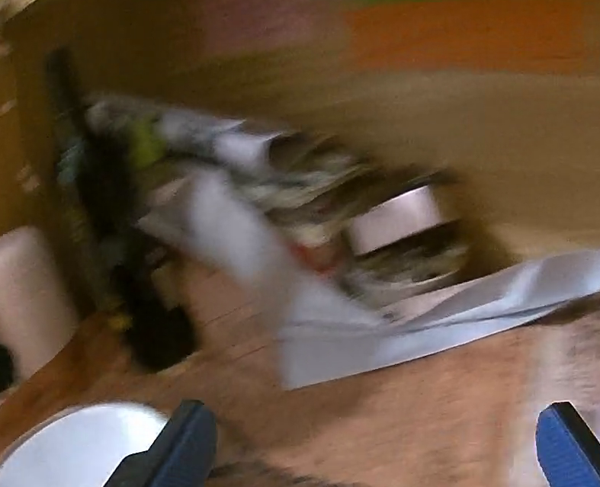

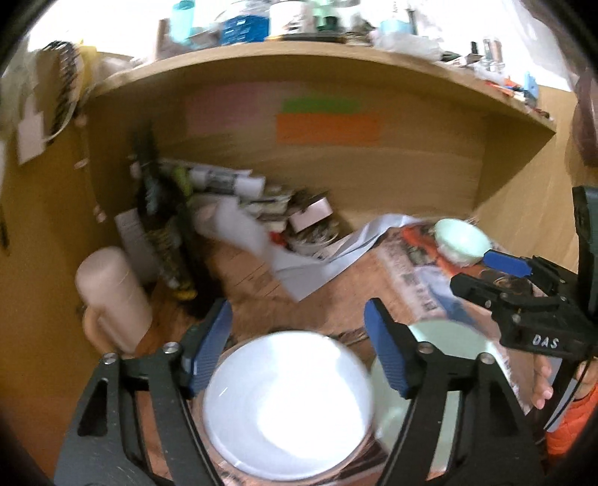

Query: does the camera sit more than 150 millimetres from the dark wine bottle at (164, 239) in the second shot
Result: yep
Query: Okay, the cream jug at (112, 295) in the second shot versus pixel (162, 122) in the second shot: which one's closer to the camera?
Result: the cream jug at (112, 295) in the second shot
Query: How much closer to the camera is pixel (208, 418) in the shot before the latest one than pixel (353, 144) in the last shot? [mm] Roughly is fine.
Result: 302 millimetres
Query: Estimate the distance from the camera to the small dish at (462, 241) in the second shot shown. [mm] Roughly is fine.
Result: around 439 millimetres
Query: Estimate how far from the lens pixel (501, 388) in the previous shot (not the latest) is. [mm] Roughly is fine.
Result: around 287 millimetres
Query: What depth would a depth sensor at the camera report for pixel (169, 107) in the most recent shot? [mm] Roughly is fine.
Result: around 338 millimetres
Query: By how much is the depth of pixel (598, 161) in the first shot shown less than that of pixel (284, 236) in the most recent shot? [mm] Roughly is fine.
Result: 84 millimetres
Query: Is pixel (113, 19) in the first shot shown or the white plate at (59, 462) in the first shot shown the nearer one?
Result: the white plate at (59, 462) in the first shot shown
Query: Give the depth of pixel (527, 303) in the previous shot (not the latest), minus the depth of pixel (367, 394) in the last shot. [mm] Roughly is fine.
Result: 192 millimetres
